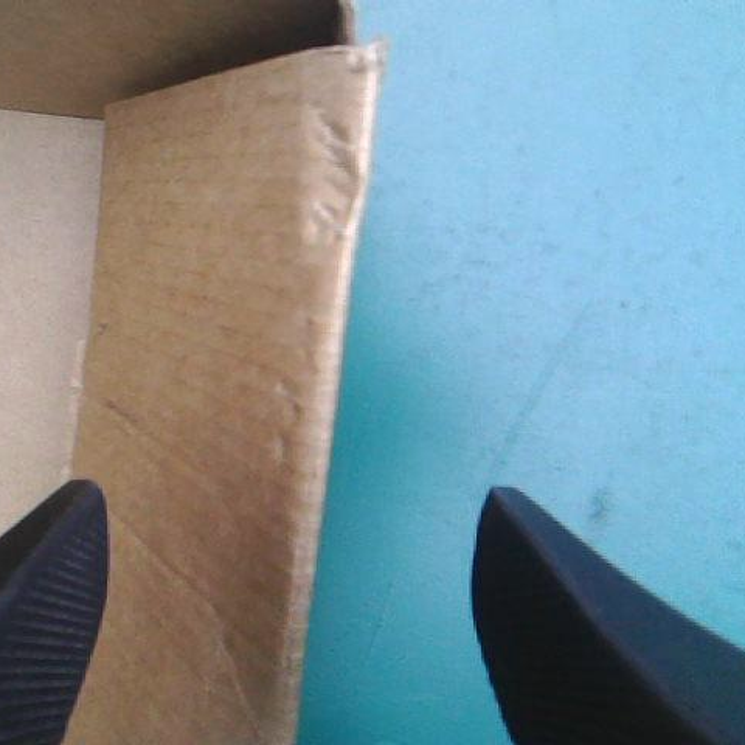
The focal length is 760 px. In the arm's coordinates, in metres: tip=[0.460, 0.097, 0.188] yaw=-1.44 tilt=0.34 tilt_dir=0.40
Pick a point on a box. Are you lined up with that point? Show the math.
Box: pixel (44, 294)
Where the gripper would land: (318, 436)
Error right in the picture ~ -0.081 m
Error up in the picture ~ 0.040 m
Picture right, in the arm's axes = (cos(yaw), sin(yaw)) = (cos(-1.44), sin(-1.44)) = (0.130, -0.991)
Picture up, in the arm's axes = (-sin(yaw), cos(yaw)) = (0.991, 0.130)
Move = error right * picture right + error up * picture up = -0.081 * (0.130, -0.991) + 0.040 * (0.991, 0.130) = (0.029, 0.085) m
Target = tip + move = (0.460, 0.097) + (0.029, 0.085) = (0.489, 0.182) m
Length of the move = sqrt(0.029**2 + 0.085**2) = 0.090 m
Lined up (within 0.02 m)? 0.090 >= 0.02, so no
